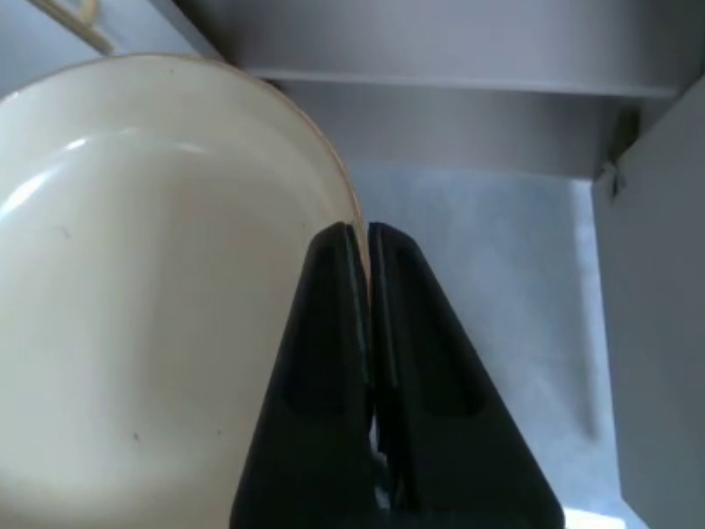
Range to the plate at (x=63, y=328)? Reply in plain English.
Answer:
Looks like 16.4 cm.
